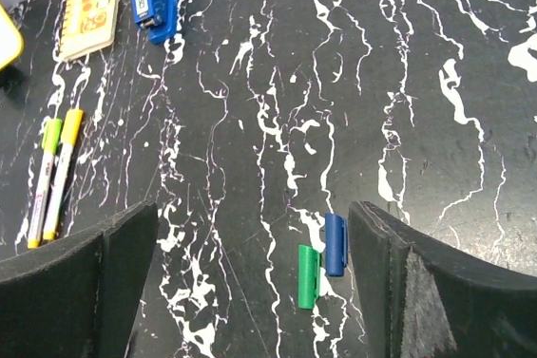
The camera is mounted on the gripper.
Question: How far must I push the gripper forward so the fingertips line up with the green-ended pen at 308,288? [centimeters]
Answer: 1.3 centimeters.

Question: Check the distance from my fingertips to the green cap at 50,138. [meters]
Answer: 0.351 meters.

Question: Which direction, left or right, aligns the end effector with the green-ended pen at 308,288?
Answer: Right.

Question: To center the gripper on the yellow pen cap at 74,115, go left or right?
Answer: Left.

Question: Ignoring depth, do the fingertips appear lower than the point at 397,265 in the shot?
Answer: No.

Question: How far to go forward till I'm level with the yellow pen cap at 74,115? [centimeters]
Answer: 22.1 centimeters.

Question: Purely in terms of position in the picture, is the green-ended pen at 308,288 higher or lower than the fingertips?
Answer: Lower.

